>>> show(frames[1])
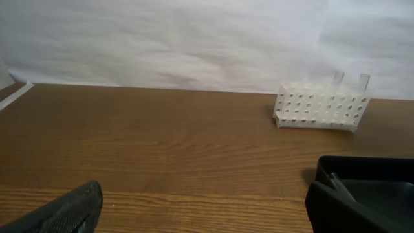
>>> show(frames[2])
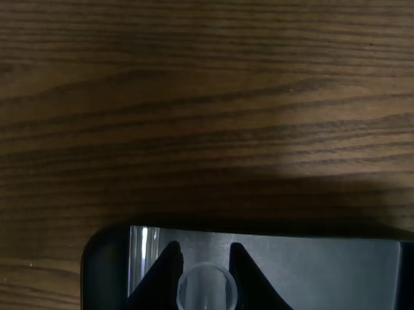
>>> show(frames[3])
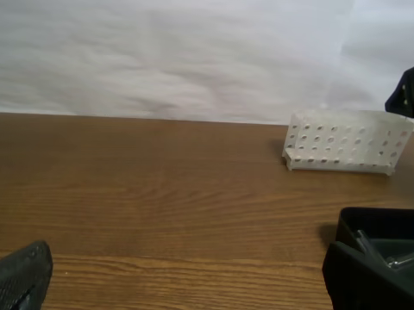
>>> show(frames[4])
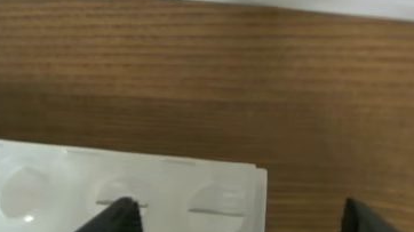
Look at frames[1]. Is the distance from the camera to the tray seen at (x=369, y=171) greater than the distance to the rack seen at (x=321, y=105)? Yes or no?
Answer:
No.
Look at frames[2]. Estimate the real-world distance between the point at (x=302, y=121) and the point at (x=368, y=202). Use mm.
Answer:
64
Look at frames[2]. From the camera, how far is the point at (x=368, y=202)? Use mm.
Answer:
168
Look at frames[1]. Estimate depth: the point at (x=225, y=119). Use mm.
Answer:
494
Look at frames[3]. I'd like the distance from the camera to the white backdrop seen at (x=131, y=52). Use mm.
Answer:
556
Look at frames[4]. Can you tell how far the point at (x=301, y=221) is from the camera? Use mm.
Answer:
207
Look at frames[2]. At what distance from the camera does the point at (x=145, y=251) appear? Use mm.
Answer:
168
